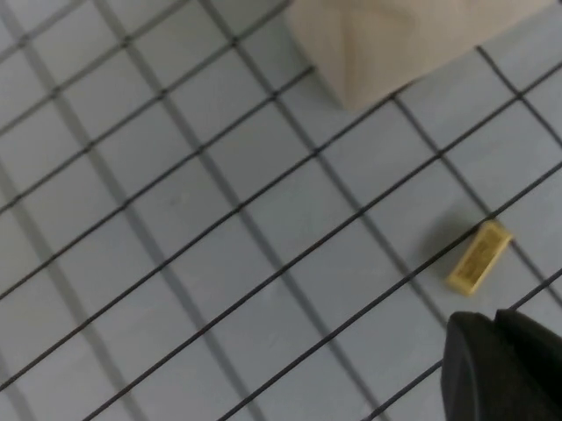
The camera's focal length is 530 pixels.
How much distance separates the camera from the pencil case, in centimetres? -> 25.3 cm
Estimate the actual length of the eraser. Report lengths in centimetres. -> 3.9 cm
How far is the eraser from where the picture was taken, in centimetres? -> 25.8 cm
